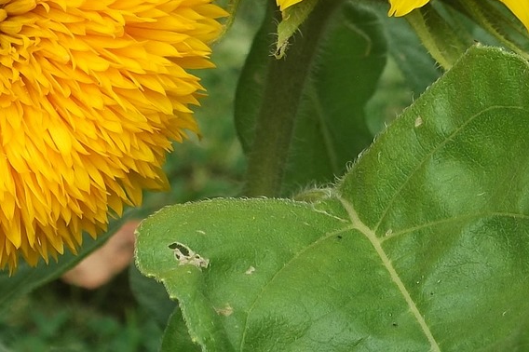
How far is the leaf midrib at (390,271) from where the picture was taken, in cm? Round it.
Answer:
Approx. 45 centimeters
